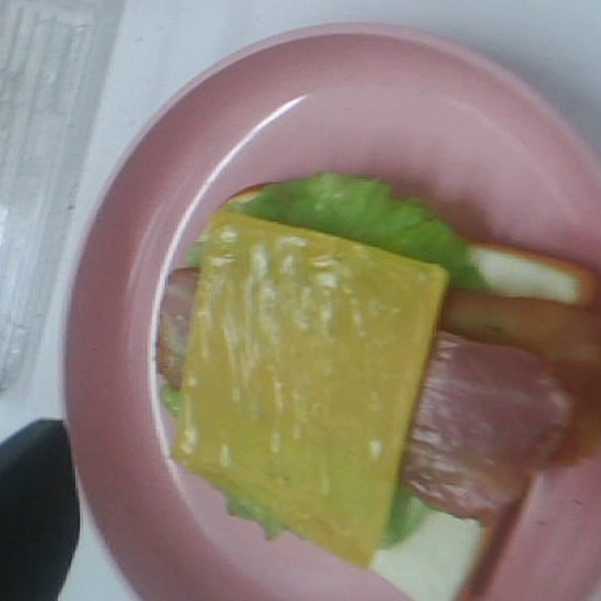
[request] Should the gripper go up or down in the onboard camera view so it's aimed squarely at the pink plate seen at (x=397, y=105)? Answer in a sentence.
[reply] It's up.
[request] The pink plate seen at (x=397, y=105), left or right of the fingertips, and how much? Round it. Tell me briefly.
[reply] Close to 0.02m to the right.
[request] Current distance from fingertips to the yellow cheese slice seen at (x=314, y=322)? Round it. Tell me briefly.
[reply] roughly 0.12m
